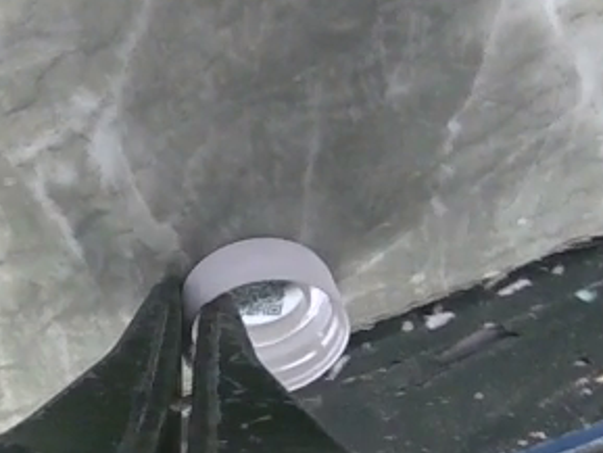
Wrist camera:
Q1. What is the depth value of point (109, 301)?
A1. That's 14.7 cm.

Q2. What's the depth of point (462, 364) in this frame?
A2. 17.9 cm from the camera.

Q3. What's the distance between the loose white cap near (272, 312) and point (109, 301)?
A3. Close to 3.0 cm.

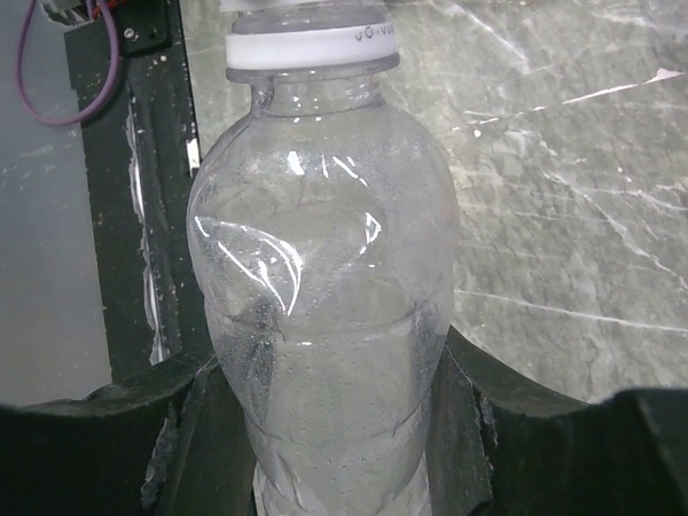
Q4. What is the depth value of the bottle near (328, 327)?
A4. That's 7.5 cm.

Q5. What's the depth of point (477, 163) in this frame?
A5. 38.7 cm from the camera.

Q6. What's the distance between point (17, 330) and the bottle near (328, 327)?
A6. Close to 49.3 cm.

